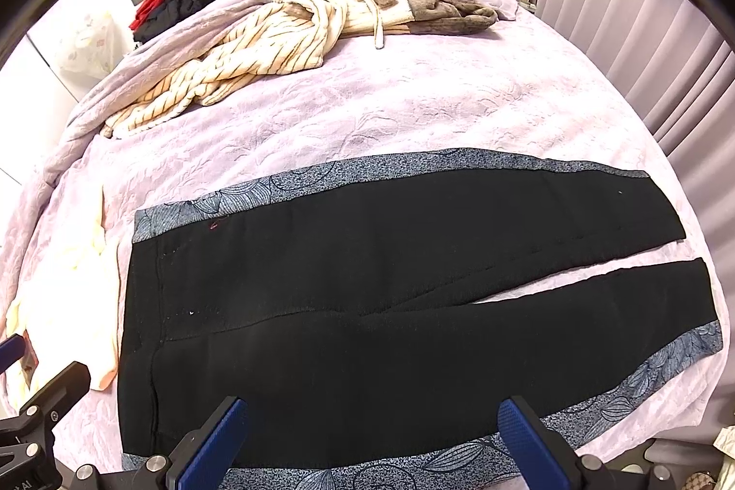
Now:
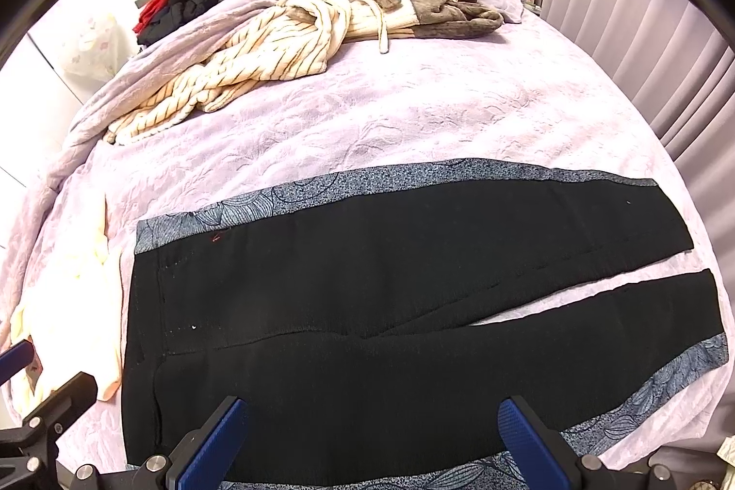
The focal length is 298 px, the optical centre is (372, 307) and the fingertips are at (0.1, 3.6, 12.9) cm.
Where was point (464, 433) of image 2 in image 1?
[462, 412]
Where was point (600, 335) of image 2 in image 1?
[594, 317]
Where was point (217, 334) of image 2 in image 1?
[215, 319]
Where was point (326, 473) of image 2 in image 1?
[324, 456]
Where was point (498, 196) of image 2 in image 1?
[491, 184]
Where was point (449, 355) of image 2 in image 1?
[446, 333]
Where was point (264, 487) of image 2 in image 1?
[262, 472]
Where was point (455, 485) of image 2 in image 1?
[454, 465]
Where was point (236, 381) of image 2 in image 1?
[235, 362]
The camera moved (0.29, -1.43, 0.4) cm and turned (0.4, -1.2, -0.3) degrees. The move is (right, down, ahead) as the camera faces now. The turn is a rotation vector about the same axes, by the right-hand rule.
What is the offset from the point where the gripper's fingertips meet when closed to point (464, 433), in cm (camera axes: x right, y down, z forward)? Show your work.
Match in image 1: (462, 412)
Lens distortion: too large to triangulate
Depth: about 20.8 cm
Right of the camera: about 7.1 cm
Down from the camera: about 9.8 cm
Offset = (right, down, depth) - fingertips = (7.1, 9.8, 20.8) - (0.1, 3.6, 12.9) = (7.0, 6.2, 7.9) cm
Between the fingers? no
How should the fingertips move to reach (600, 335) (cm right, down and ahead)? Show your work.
Match in image 1: (594, 317)
Lens distortion: too large to triangulate
Depth: about 21.6 cm
Right of the camera: about 21.3 cm
Down from the camera: about 2.6 cm
Offset = (right, down, depth) - fingertips = (21.3, 2.6, 21.6) - (0.1, 3.6, 12.9) = (21.2, -1.0, 8.7) cm
Between the fingers? no
